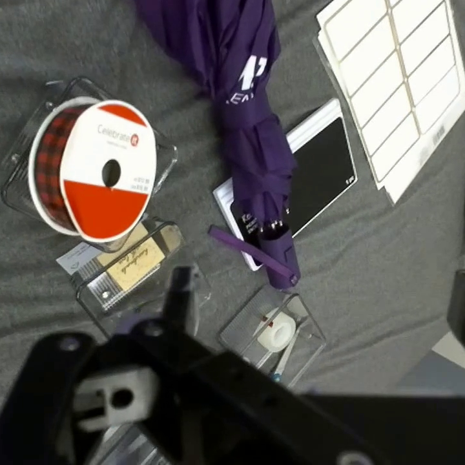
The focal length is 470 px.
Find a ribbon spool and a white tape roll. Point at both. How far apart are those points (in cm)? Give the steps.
Ribbon spool: pixel (92, 162), depth ≈ 31.0 cm
White tape roll: pixel (276, 336), depth ≈ 61.7 cm
Gap in the image plane ≈ 23.0 cm
Depth gap = 61.7 - 31.0 = 30.7 cm
Distance = √(gap in the image plane² + depth gap²) = √(23.0² + 30.7²) = 38.4 cm
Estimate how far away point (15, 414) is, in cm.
8.6
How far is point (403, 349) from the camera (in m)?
0.933
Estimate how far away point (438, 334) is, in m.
1.012
